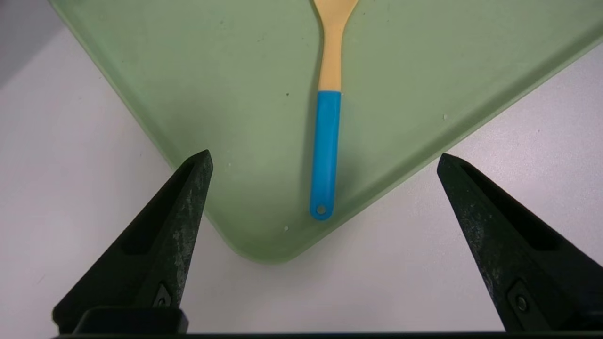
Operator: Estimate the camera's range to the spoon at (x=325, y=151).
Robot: 176 mm
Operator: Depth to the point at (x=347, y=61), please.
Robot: 187 mm
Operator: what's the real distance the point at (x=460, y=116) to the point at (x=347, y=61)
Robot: 76 mm
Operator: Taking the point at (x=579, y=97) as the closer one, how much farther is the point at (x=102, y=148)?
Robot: 39 mm
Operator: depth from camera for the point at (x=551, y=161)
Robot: 180 mm
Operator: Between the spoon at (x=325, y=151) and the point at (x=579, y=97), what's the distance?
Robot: 152 mm
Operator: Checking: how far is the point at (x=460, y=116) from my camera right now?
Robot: 182 mm
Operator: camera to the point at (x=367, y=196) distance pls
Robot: 191 mm
